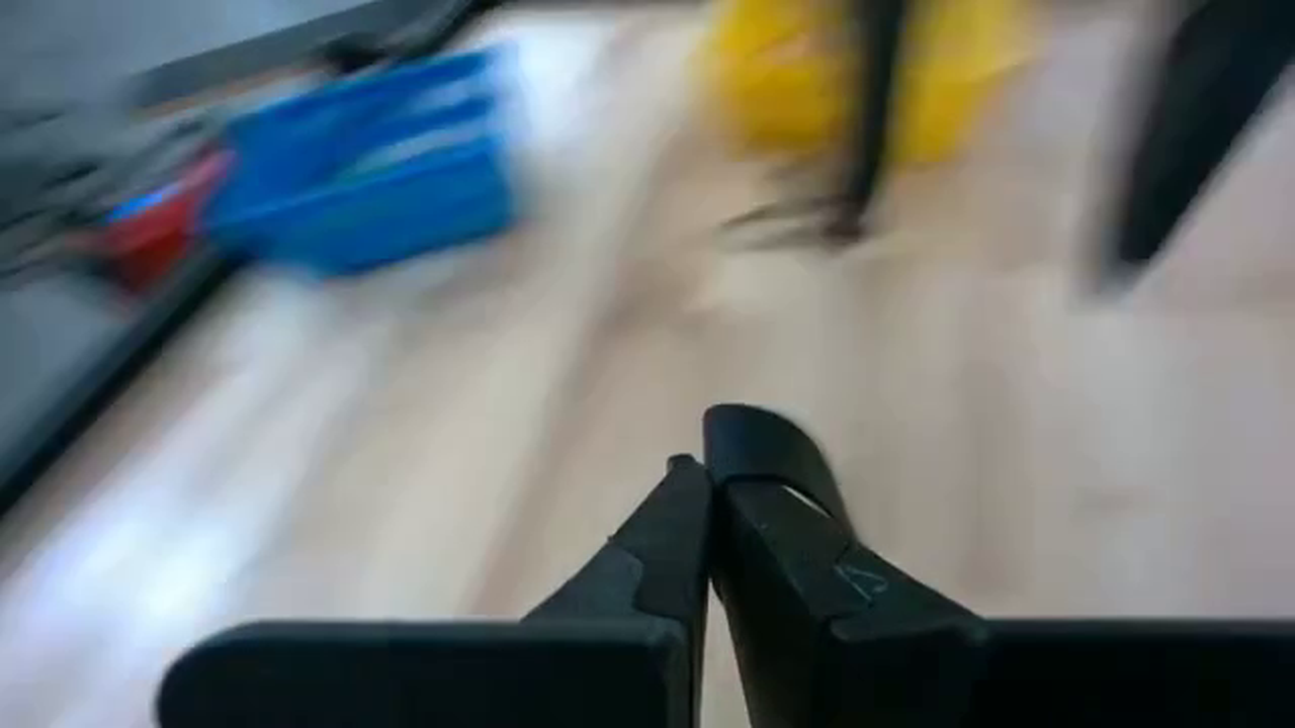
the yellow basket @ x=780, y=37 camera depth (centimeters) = 40.5
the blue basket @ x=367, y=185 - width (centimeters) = 15.5
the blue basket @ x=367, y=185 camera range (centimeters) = 30.9
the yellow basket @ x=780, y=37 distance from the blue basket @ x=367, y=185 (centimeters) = 26.3
